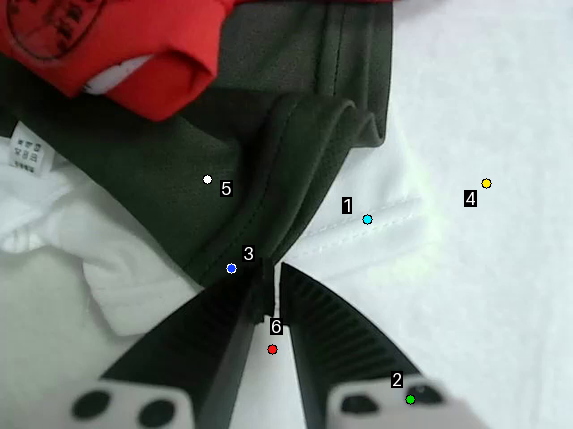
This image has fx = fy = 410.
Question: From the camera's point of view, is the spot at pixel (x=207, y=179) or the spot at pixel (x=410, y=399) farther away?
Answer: The spot at pixel (x=207, y=179).

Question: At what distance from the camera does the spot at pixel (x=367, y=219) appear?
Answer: 14.0 cm.

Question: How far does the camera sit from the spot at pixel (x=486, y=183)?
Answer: 14.1 cm.

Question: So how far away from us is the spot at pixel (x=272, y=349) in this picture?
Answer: 13.7 cm.

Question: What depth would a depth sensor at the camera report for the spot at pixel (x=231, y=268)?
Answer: 13.1 cm.

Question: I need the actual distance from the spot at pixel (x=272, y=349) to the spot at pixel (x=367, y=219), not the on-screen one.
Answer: 5.5 cm.

